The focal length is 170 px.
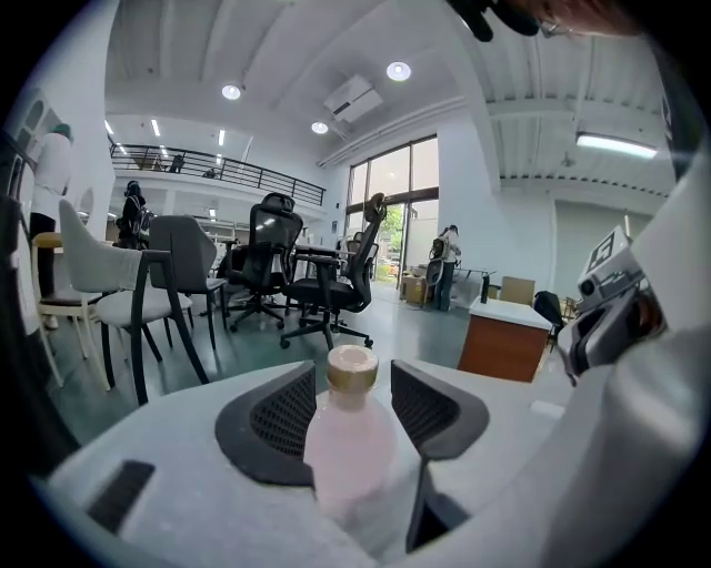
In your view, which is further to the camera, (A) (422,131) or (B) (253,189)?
(B) (253,189)

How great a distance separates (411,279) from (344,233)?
364.6 centimetres

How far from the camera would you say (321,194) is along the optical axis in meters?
6.476

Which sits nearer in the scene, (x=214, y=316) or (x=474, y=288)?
(x=214, y=316)

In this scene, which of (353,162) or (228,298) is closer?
(228,298)

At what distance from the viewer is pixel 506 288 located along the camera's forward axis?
101.05 inches

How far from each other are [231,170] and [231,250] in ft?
17.148

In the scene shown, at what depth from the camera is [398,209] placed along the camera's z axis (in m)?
4.781

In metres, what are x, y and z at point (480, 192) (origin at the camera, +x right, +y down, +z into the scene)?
(2.590, -1.858, 2.790)

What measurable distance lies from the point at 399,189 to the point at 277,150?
4479 mm

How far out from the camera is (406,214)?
14.870ft

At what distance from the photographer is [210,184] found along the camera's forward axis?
3447 mm

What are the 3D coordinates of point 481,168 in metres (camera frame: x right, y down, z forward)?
(2.677, -2.426, 2.681)

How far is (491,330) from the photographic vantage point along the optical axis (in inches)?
26.35

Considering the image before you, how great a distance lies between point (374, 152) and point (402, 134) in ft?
4.222

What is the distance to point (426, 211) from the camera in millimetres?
4118

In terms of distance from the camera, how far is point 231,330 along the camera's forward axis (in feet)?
3.846
